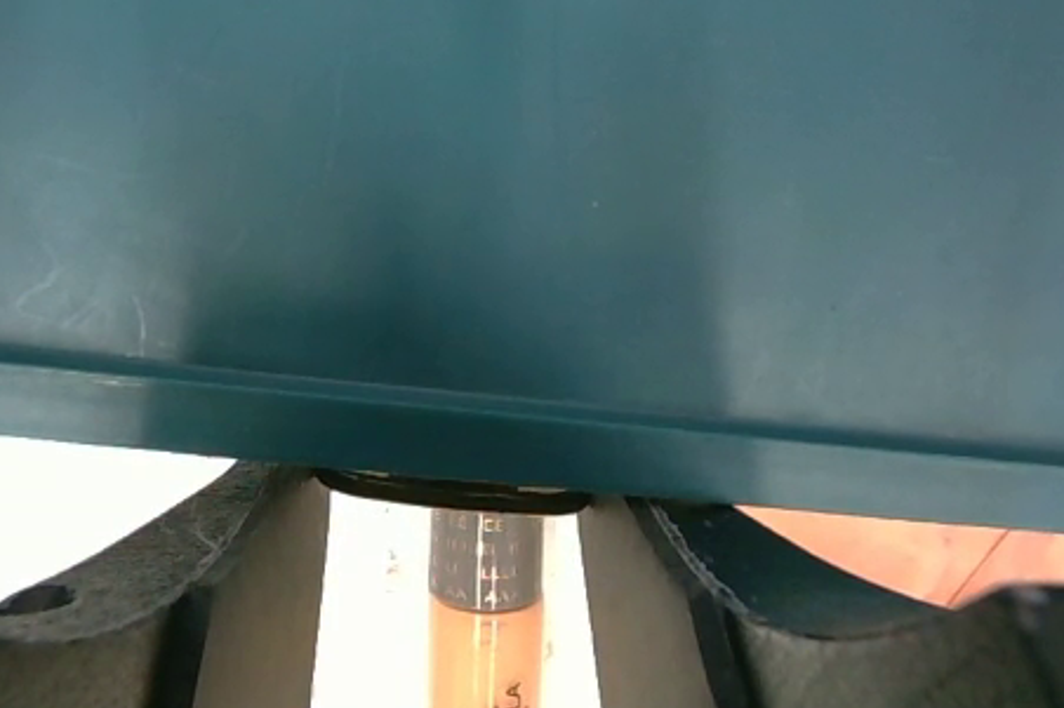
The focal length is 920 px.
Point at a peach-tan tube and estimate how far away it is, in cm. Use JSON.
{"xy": [483, 556], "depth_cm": 23.4}
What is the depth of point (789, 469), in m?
0.10
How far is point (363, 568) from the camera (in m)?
0.26
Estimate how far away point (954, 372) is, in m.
0.10
